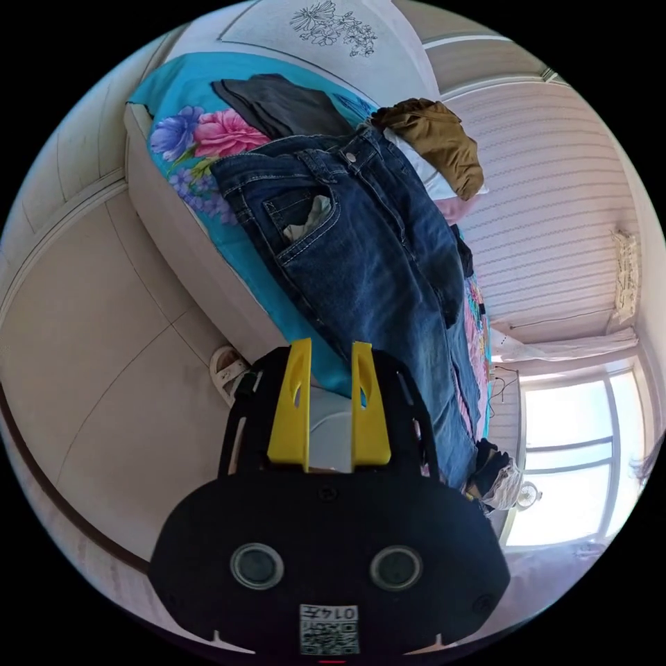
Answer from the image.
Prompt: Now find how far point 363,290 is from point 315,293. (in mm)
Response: 61

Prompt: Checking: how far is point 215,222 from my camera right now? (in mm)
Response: 171

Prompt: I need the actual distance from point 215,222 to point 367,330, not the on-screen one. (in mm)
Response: 219

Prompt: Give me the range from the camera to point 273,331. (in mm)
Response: 241

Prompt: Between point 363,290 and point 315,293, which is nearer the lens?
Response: point 315,293

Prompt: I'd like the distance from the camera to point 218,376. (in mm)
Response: 465

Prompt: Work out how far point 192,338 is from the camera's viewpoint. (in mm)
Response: 501

